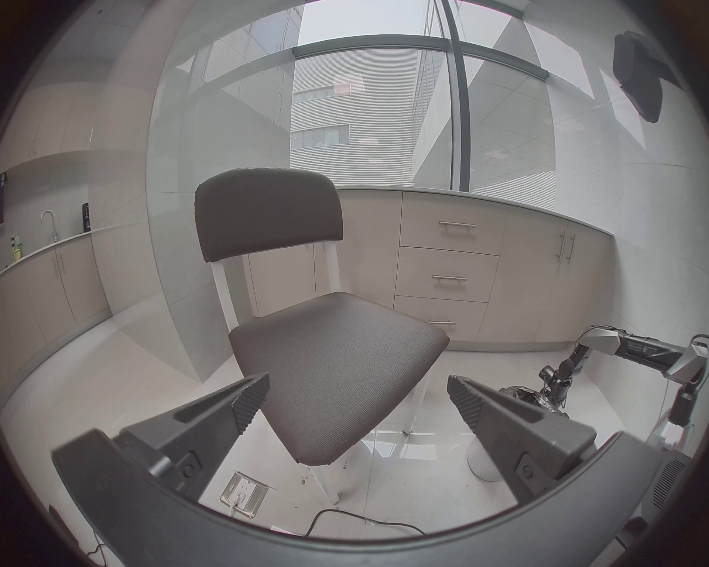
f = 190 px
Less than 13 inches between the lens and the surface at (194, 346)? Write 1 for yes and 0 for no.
0
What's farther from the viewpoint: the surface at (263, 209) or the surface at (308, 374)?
The surface at (263, 209)
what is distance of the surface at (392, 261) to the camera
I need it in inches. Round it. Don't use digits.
Thirty-two inches
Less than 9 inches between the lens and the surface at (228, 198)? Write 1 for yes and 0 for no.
0
